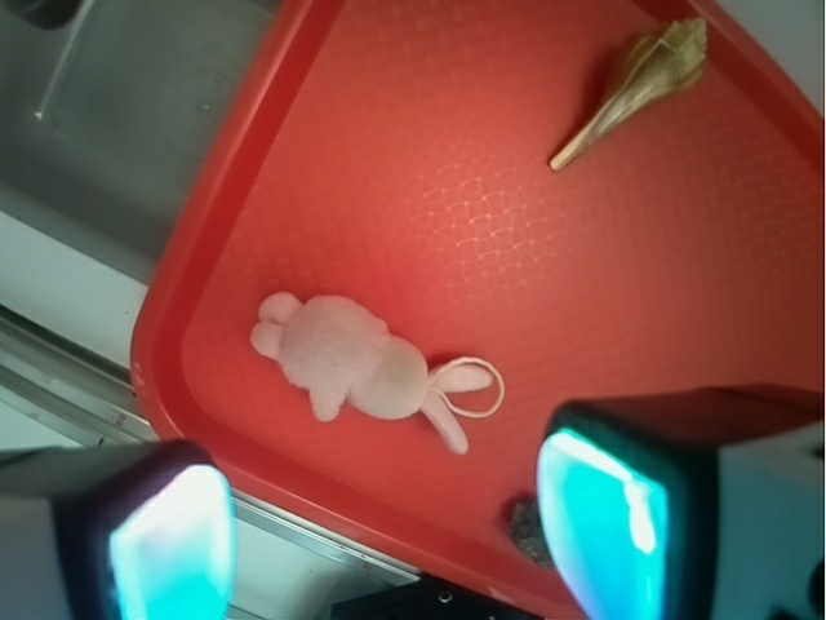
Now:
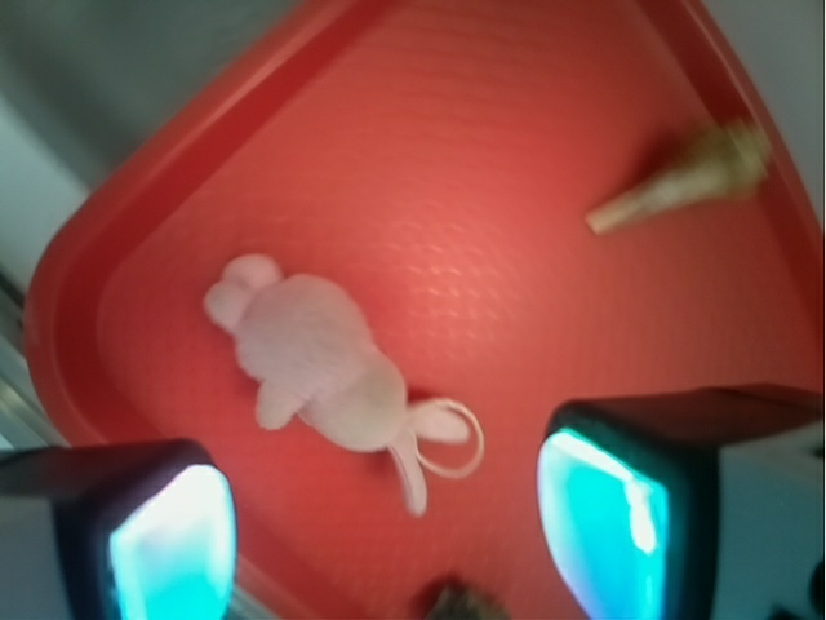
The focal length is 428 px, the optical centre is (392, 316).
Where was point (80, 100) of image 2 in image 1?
[110, 222]
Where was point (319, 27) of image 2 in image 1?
[256, 99]
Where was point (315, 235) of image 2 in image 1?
[316, 261]
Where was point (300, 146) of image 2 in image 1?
[279, 196]
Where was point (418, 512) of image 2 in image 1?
[462, 451]
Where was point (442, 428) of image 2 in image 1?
[465, 380]
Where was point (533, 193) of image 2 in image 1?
[486, 156]
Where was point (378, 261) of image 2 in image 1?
[373, 263]
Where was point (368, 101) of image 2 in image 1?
[319, 137]
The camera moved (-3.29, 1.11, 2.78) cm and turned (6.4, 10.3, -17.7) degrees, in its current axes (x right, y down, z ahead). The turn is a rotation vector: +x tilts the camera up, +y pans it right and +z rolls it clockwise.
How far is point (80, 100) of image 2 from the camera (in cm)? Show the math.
Match in image 1: (110, 222)
Lens distortion: too large to triangulate
Depth by eye ~ 13.9 cm
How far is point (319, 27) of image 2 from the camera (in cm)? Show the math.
Match in image 1: (256, 99)
Lens distortion: too large to triangulate
Depth by eye ~ 13.6 cm
